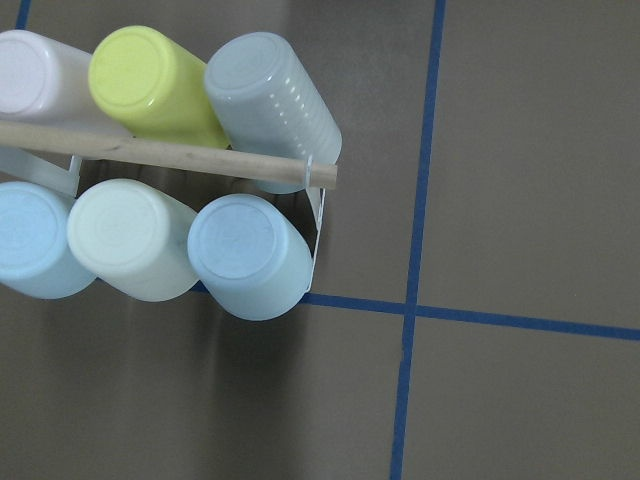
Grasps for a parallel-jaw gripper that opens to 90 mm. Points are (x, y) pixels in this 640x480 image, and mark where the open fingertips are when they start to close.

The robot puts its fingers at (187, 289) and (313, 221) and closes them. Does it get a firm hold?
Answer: Yes

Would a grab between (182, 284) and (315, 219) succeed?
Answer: Yes

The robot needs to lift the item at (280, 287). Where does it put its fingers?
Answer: [[192, 289], [312, 230]]

